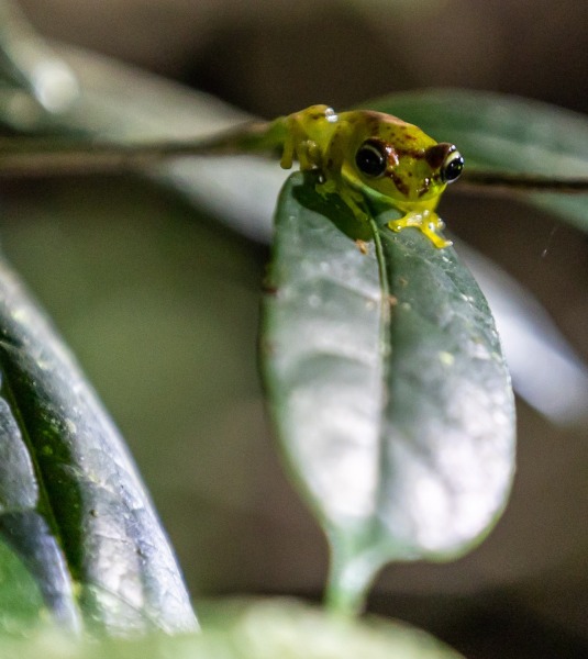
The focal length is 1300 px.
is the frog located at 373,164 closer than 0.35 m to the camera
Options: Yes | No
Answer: Yes
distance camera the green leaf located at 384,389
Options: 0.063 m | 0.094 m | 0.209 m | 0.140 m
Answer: 0.140 m
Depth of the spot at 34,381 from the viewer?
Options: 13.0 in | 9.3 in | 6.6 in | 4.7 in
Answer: 6.6 in
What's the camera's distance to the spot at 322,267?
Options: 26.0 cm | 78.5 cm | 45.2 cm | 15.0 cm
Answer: 15.0 cm
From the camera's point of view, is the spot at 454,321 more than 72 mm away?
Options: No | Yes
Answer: Yes
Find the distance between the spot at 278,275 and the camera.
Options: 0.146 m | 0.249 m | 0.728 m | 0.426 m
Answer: 0.146 m
